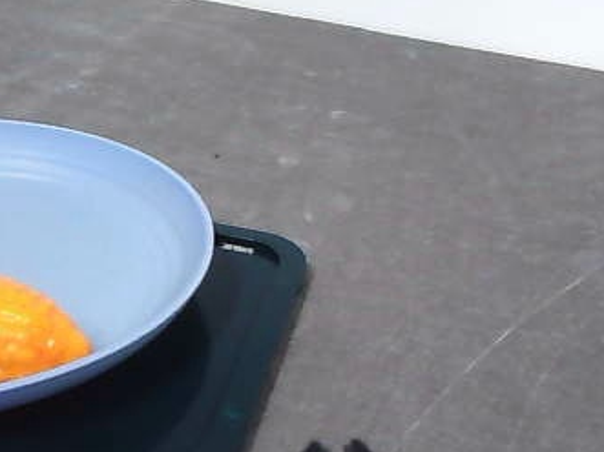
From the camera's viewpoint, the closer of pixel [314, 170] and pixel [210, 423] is pixel [210, 423].
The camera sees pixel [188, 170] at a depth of 45.6 centimetres.
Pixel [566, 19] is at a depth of 67.9 centimetres.
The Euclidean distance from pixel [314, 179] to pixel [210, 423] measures 20.8 centimetres.
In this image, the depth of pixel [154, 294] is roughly 33.4 centimetres.
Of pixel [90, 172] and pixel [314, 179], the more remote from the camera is pixel [314, 179].
